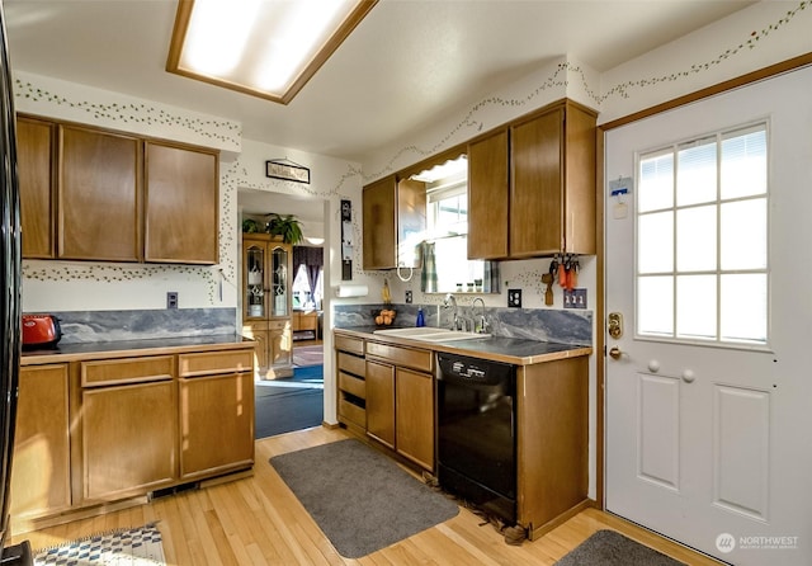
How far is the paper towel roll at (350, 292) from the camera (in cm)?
374.2
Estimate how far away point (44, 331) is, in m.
2.36
